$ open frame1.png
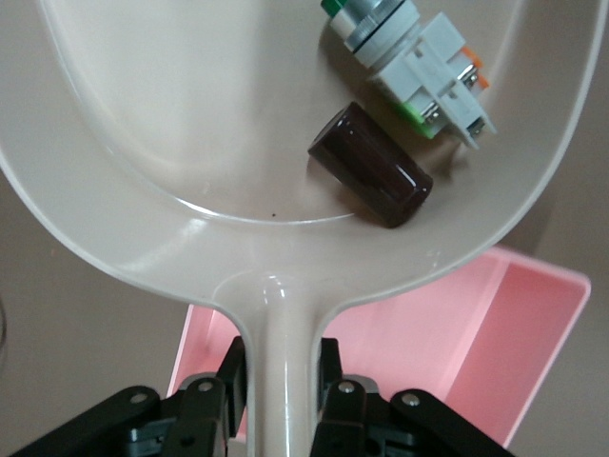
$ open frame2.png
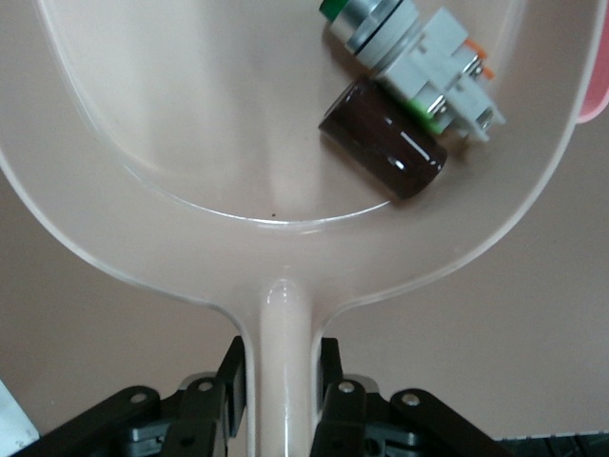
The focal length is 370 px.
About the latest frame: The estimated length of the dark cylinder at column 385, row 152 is 0.06 metres.
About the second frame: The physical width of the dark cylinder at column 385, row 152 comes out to 0.03 metres.
